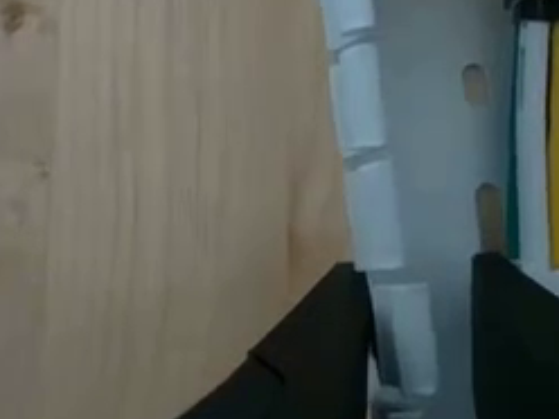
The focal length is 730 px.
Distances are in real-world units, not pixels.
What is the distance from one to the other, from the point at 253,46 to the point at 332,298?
0.06 m

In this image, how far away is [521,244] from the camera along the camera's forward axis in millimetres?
107

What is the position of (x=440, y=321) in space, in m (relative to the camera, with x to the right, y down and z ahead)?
(0.023, 0.016, 0.104)

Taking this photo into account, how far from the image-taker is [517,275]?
9.6 centimetres

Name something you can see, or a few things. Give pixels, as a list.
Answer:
- cables [546, 140]

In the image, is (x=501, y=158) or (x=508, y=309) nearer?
(x=508, y=309)

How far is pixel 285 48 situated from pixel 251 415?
8.5 centimetres

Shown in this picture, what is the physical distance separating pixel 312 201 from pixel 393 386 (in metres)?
0.05

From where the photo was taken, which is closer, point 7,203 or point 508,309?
point 508,309

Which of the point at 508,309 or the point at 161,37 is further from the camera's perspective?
the point at 161,37

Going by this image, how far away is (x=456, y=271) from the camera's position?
108mm

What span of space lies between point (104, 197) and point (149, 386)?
1.35 inches

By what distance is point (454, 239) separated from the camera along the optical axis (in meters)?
0.11

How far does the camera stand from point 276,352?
0.07 meters

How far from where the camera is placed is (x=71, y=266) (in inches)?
5.28

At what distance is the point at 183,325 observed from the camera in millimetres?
132

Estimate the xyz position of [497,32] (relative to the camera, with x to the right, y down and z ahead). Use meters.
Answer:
(0.036, -0.029, 0.115)

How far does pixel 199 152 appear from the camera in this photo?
133mm
